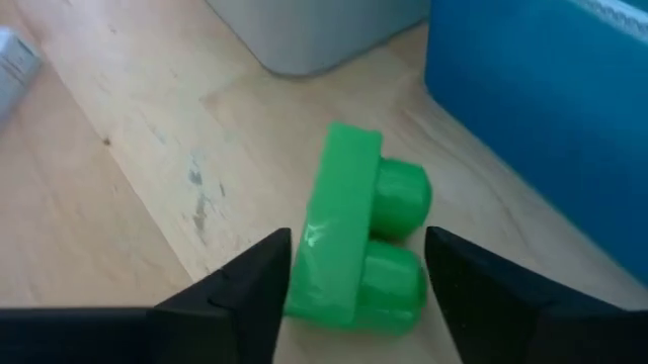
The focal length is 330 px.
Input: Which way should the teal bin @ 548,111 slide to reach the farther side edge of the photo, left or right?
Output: left
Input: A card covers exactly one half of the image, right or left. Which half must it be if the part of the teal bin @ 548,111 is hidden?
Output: right
